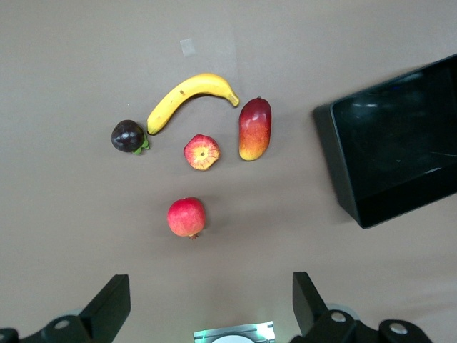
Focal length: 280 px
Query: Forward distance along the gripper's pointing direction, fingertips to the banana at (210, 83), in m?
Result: About 0.370 metres.
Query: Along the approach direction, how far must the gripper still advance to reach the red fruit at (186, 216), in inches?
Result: About 14.8 inches.
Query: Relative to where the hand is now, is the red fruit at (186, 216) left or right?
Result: Left.
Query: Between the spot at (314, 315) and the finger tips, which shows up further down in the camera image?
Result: The spot at (314, 315).
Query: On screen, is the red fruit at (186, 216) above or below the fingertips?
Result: Above.
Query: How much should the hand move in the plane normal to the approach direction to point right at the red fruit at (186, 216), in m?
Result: 0.077 metres left / 0.052 metres down.
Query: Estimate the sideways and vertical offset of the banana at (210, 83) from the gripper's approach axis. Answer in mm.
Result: 28 millimetres left / 200 millimetres up.
